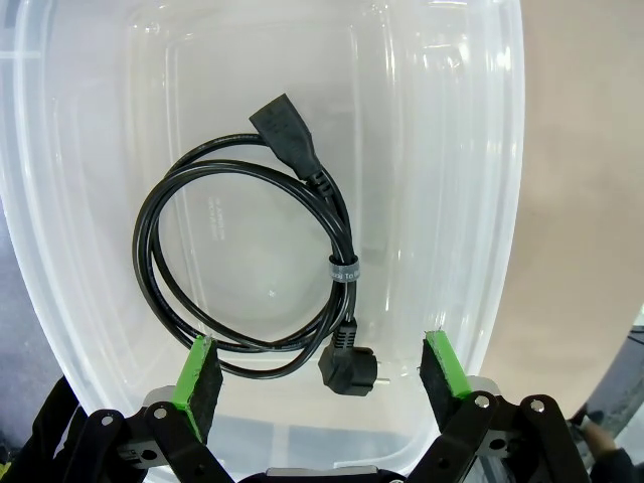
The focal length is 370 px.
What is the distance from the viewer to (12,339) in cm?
143.9

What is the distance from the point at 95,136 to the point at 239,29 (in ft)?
0.34

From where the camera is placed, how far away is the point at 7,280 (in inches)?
50.68

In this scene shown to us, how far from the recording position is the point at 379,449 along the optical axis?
13.99 inches

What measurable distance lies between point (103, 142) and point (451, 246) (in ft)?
0.80

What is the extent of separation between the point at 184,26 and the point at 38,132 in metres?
0.11

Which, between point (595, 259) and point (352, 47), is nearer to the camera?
point (352, 47)

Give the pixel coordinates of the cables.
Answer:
[340, 243]

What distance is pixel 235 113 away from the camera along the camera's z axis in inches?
8.15

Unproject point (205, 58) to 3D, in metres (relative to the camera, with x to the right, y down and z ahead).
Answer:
(-0.069, -0.114, 0.192)

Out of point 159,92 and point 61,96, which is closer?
point 61,96

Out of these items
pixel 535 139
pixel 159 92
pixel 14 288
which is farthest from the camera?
pixel 14 288

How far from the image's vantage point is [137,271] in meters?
0.22

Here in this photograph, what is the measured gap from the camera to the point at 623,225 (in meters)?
0.26

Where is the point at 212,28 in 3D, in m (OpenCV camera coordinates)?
(-0.064, -0.130, 0.183)

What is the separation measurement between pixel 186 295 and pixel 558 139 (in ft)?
0.99

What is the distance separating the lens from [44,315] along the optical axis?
0.14 meters

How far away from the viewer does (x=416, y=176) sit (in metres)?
0.24
